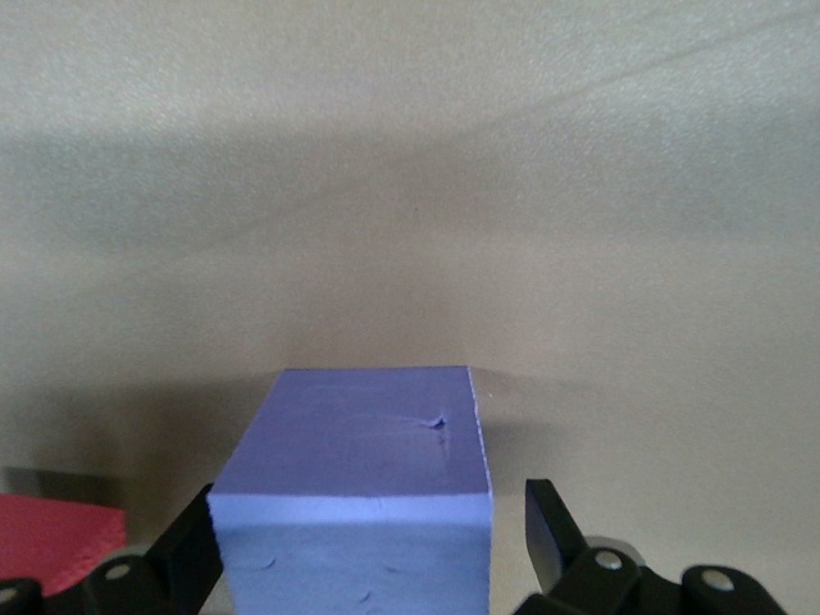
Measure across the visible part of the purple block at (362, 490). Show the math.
True size ≈ 5.7 cm
Edges: (212, 490), (491, 490)
Apparent size = 491 − 212 = 279 px
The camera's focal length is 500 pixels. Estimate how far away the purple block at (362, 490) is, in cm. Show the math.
Distance = focal length × true size / apparent size = 500 × 5.7 / 279 = 10.2 cm
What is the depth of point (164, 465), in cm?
17.1
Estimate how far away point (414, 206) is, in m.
0.137
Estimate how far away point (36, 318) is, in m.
0.155
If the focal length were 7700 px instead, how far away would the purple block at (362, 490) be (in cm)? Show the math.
Distance = focal length × true size / apparent size = 7700 × 5.7 / 279 = 157.3 cm
